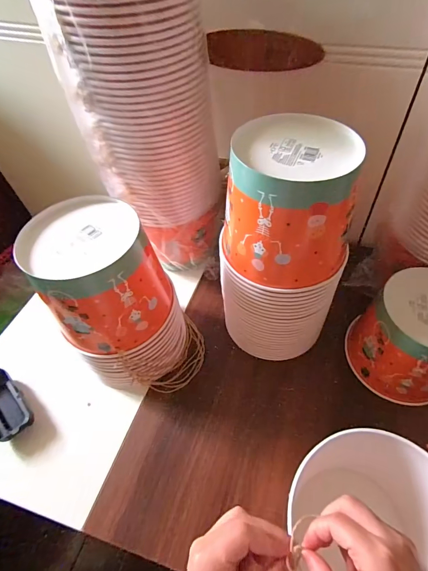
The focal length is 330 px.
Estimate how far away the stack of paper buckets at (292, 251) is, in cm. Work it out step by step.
Edges: (301, 113), (273, 360)
Real size ≈ 32.8 cm
Size in pixels = √((301 − 273)² + (360 − 113)²) = 249 px
Depth = focal length × real size ÷ size in pixels = 330 × 32.8 ÷ 249 = 43.5 cm
